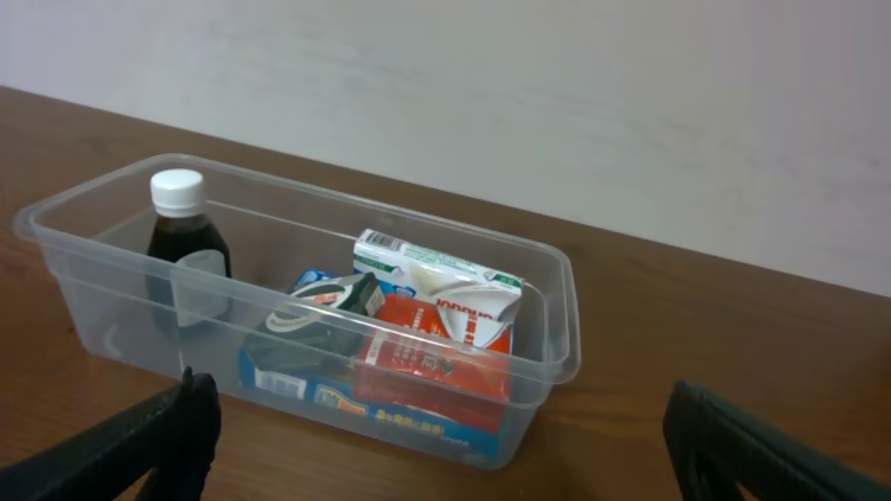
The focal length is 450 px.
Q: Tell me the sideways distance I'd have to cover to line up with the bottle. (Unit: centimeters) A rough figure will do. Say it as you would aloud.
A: sixteen centimetres to the left
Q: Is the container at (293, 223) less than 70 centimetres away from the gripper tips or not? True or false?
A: true
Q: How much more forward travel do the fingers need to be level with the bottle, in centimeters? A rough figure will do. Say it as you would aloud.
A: nineteen centimetres
